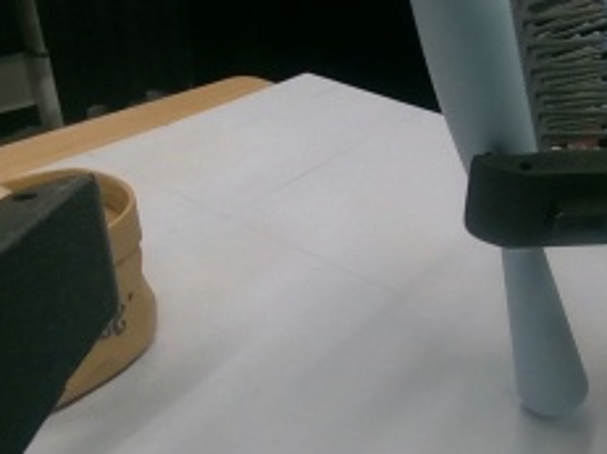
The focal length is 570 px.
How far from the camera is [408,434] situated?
0.784 ft

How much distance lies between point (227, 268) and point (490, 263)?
0.162 metres

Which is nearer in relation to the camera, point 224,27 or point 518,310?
point 518,310

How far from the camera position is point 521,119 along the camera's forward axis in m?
0.128

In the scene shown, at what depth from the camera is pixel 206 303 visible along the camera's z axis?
31.2cm

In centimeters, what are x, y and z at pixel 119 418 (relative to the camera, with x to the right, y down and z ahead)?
(-7.6, 8.1, 24.6)

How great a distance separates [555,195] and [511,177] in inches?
0.45

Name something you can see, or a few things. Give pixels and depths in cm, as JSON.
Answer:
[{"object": "tan cup", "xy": [135, 321], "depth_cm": 26.1}]

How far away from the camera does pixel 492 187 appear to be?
0.418ft

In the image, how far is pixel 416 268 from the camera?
1.127ft

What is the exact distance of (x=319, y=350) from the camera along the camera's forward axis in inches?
11.11

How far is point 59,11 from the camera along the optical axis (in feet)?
6.693

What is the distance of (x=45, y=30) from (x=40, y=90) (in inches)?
18.01

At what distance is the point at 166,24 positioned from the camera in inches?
92.82

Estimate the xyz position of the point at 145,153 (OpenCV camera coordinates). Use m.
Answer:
(-0.123, -0.058, 0.465)

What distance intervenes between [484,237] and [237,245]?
0.238 metres

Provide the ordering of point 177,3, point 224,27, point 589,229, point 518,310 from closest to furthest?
point 589,229 < point 518,310 < point 224,27 < point 177,3

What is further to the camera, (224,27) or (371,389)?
(224,27)
